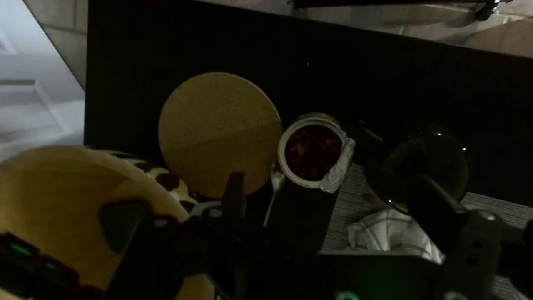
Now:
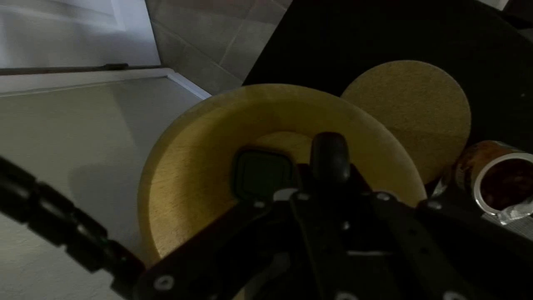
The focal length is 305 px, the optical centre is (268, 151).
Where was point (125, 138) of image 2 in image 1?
hidden
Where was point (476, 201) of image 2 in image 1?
[294, 180]
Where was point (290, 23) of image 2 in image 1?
[92, 86]
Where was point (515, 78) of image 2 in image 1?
[290, 53]
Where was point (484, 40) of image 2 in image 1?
[245, 32]
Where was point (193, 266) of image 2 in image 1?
on the gripper
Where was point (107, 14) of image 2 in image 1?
[46, 125]
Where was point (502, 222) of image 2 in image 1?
[329, 191]
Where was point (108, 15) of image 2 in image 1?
[47, 125]
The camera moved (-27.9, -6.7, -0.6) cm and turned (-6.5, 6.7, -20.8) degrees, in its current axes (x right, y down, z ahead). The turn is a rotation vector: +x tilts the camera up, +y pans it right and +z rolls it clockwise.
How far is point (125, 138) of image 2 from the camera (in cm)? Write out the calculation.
In image 1: hidden, so can't triangulate
Depth by eye: about 66.2 cm
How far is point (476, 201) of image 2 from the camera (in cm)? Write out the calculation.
In image 1: (294, 180)
Lens distortion: small
Corrected for the turn = (294, 180) rotated by (6.5, -6.7, 20.8) degrees = (253, 147)
Shift in x = 253 - 476 = -223 px
Pixels from centre = 253 - 268 = -15 px
Depth = (focal length * move right - pixels from centre * move ahead) / shift = (305 * (-27.9) - (-15) * (-0.6)) / (-223) = (-8509.5 - 9) / (-223) = -8518.5 / (-223) = 38.2 cm
